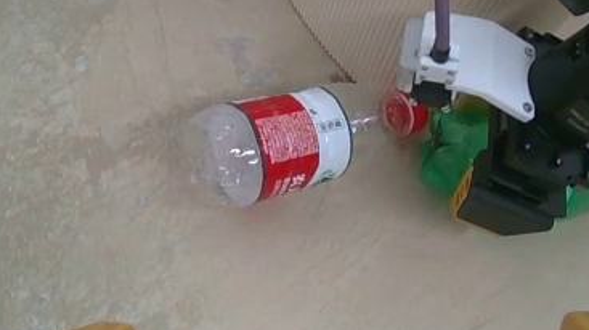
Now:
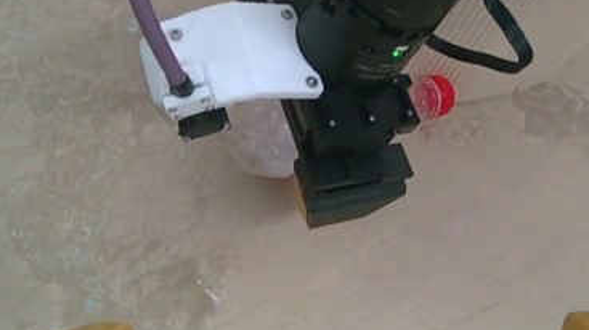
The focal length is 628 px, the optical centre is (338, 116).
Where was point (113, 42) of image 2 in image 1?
[60, 85]
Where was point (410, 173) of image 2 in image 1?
moved
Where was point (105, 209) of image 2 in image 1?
[63, 270]
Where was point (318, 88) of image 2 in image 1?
moved
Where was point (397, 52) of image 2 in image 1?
moved
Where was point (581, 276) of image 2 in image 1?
[573, 280]
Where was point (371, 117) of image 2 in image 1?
moved
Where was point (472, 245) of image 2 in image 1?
[457, 262]
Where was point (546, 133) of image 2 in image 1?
hidden
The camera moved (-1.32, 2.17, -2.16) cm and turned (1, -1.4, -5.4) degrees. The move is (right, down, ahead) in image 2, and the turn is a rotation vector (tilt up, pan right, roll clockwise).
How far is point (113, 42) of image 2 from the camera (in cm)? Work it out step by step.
In image 1: (60, 85)
Lens distortion: small
Corrected for the turn = (60, 85) rotated by (-1, 1.4, 5.4) degrees = (82, 71)
Shift in x = 82 − 113 = -31 px
Pixels from centre = 82 − 338 = -256 px
Depth = (focal length × move right − pixels from centre × move ahead) ÷ shift = (628 × (-1.32) − (-256) × (-2.16)) ÷ (-31) = (-828.96 − 552.96) ÷ (-31) = -1381.92 ÷ (-31) = 44.6 cm
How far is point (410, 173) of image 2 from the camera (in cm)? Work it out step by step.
In image 1: it moved, so can't triangulate
Depth by eye ≈ 33.3 cm
